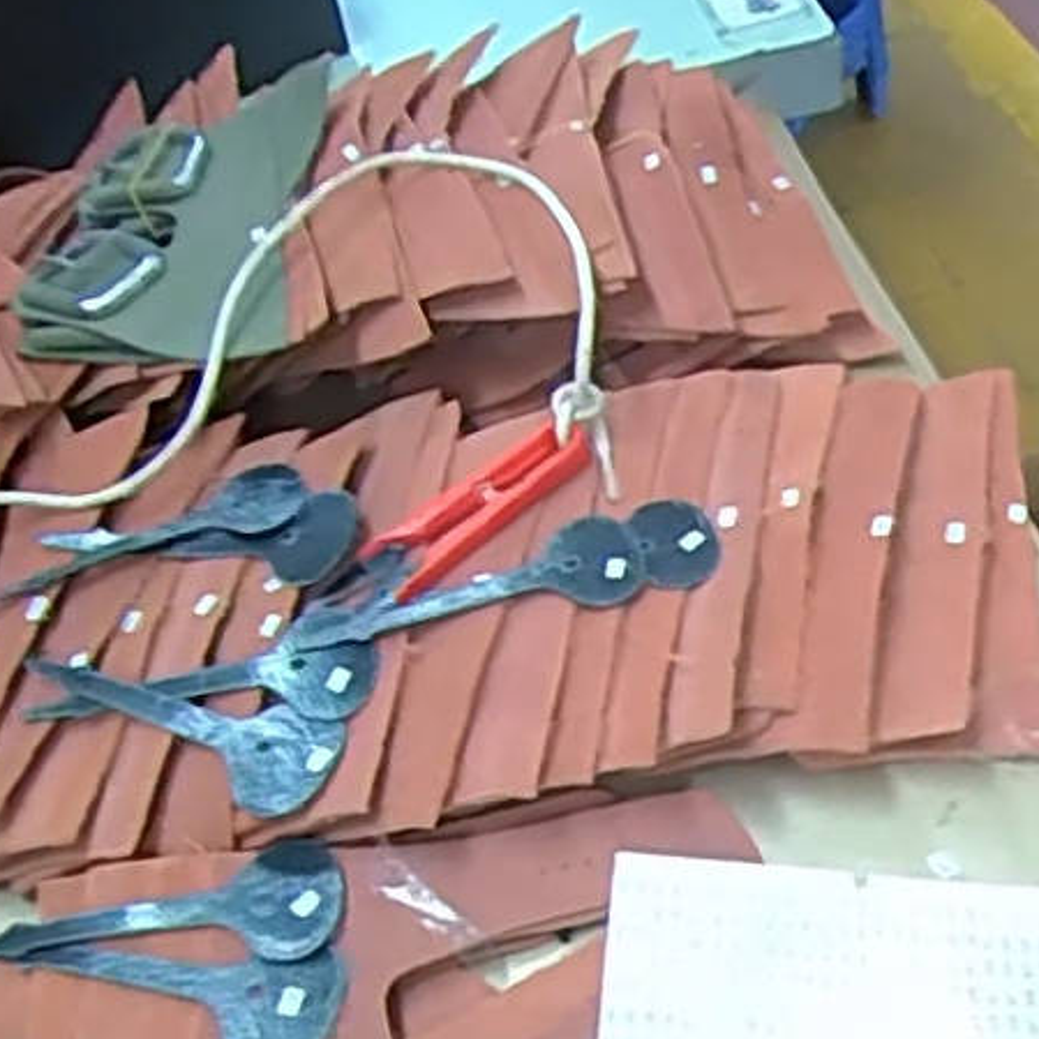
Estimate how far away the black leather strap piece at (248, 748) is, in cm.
41.8
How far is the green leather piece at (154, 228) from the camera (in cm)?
54.6
